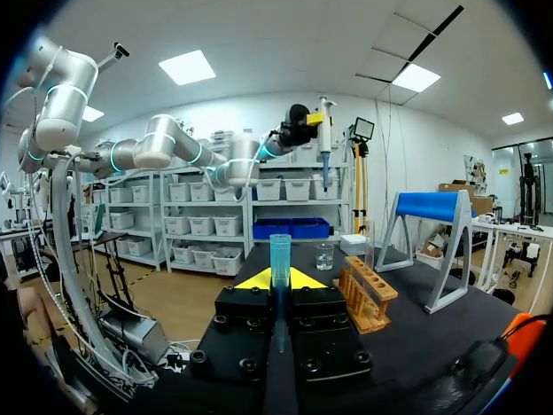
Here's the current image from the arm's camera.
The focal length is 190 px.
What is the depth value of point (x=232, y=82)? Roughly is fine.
About 2.16 m
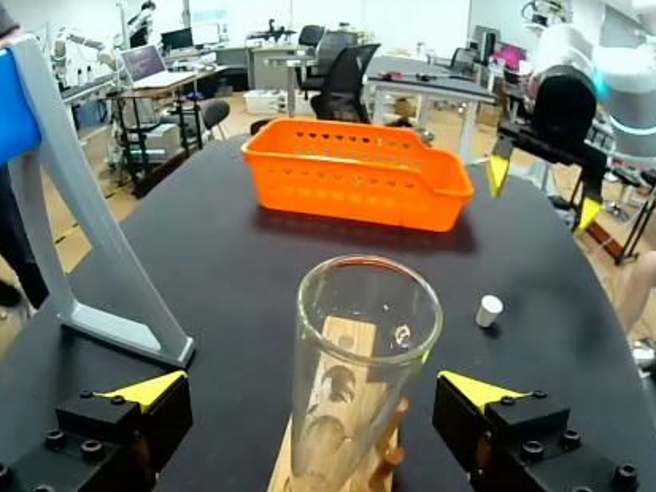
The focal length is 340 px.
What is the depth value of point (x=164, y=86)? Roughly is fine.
About 1.52 m
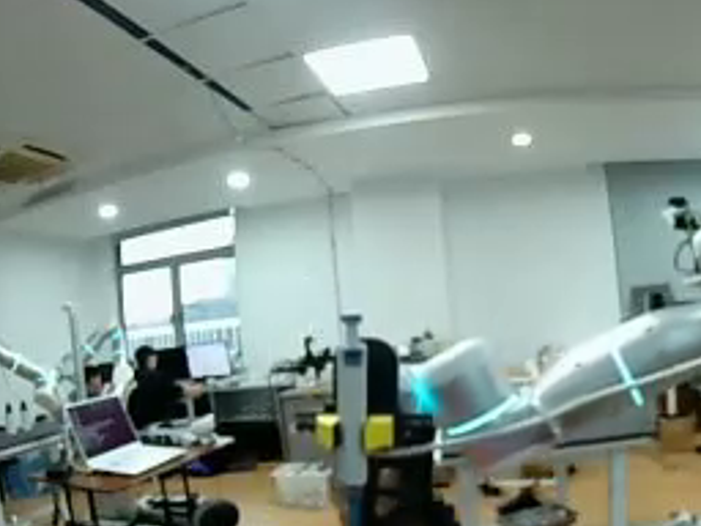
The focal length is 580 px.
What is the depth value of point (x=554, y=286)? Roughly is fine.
About 5.07 m
